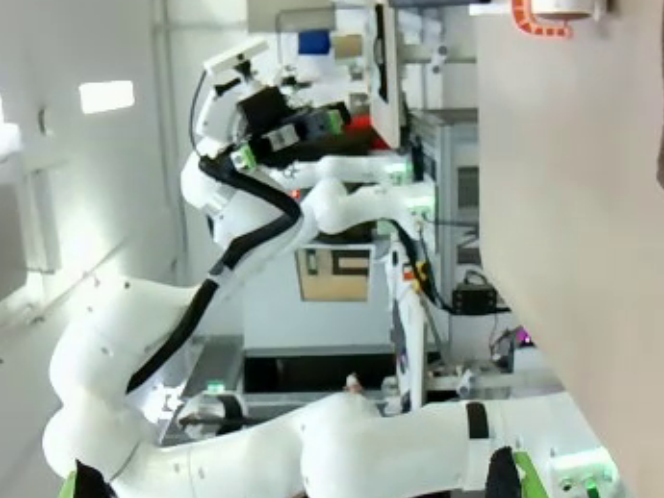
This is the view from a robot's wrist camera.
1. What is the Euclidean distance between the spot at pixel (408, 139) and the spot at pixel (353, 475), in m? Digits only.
1.91
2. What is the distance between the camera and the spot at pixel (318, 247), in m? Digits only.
3.20
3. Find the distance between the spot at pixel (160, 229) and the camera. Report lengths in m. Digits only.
5.30
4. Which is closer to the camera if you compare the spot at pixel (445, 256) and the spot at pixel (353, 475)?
spot at pixel (353, 475)
